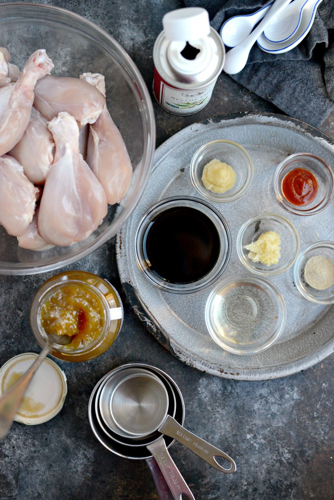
Operator: Distance, the raw chicken drumstick seen at (x=69, y=190) to the small glass bowl seen at (x=144, y=234)? (in inches)
Robot: ~4.3 in.
Operator: Less than 11 in between the lens and the small glass bowl seen at (x=144, y=234)? (Y/N)
Robot: N.
Operator: Can you measure the glass bowl of minced garlic seen at (x=268, y=244) to point (x=259, y=318)? (in inches)
Robot: ~3.0 in.
Operator: What depth does the camera see the glass bowl of minced garlic seen at (x=268, y=244) at? (in inches)
Robot: ~18.9 in.
Operator: Quick check: how far is point (x=332, y=113) from the glass jar of plum jam seen at (x=77, y=314)? (in inches)
Robot: ~12.7 in.
Operator: Find the real distance, not the image one, between the glass bowl of clear liquid seen at (x=245, y=314) and point (x=303, y=306). (in inches)
Robot: ~2.3 in.
Operator: Is the separation between the raw chicken drumstick seen at (x=69, y=190) and the camera under 30 in? (Y/N)
Robot: Y.
